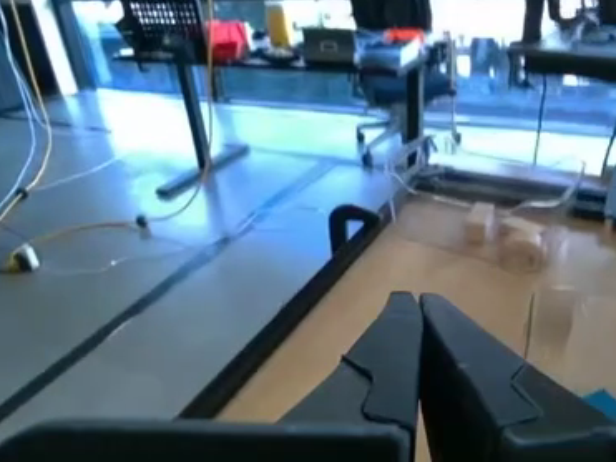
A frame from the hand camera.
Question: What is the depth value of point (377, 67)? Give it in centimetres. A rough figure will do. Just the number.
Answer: 199

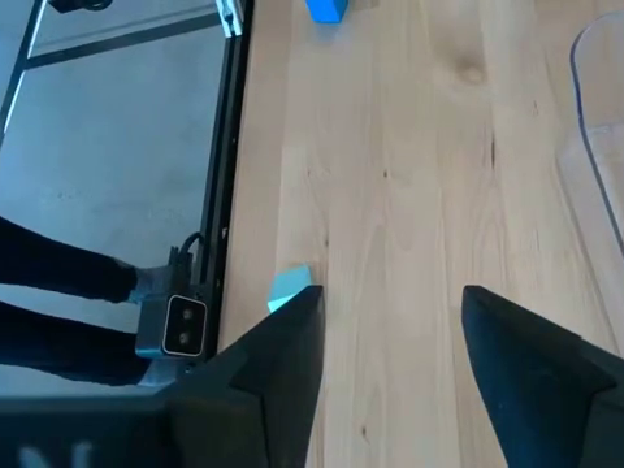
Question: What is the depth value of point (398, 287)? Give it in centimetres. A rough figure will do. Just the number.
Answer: 33

